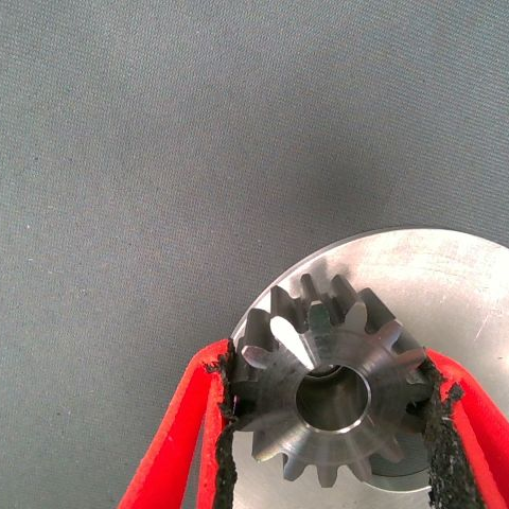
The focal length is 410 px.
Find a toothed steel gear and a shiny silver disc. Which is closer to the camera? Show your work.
Toothed steel gear: pixel (327, 381), depth ≈ 9.1 cm
Shiny silver disc: pixel (475, 302), depth ≈ 13.1 cm
Comparison: 9.1 < 13.1
Closer: toothed steel gear
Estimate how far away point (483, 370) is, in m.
0.137
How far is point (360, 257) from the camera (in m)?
0.126
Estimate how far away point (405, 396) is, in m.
0.083
